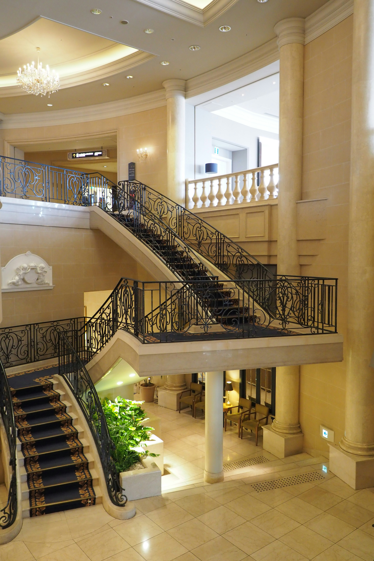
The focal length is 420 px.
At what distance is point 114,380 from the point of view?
914 cm

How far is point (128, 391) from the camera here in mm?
10352

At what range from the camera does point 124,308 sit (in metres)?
7.86

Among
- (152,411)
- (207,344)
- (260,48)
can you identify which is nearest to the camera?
(207,344)

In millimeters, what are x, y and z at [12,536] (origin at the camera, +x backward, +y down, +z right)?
(-5402, 3329, -2268)

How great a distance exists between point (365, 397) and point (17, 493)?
5.46m

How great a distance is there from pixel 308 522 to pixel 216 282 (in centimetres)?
360

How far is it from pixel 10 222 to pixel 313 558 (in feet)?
27.7

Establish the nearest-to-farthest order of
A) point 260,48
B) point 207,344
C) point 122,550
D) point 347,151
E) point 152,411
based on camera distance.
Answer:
point 122,550, point 207,344, point 347,151, point 260,48, point 152,411

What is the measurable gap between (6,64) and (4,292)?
6.63 metres

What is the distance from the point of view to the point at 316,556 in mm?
5012

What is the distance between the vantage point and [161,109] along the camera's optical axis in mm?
12016

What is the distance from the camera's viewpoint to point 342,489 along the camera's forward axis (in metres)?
6.58

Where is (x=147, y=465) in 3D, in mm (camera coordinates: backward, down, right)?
(-6684, 2970, -635)

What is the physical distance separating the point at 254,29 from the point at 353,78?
10.1ft

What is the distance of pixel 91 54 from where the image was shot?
11.1 metres

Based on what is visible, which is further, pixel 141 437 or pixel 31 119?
pixel 31 119

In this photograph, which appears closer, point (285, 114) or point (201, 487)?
point (201, 487)

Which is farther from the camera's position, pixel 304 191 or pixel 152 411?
pixel 152 411

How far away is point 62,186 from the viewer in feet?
44.1

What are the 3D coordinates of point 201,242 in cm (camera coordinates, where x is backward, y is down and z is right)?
(-1011, -92, 35)

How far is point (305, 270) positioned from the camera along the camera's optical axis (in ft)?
27.2

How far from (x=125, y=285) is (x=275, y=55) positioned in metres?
6.12
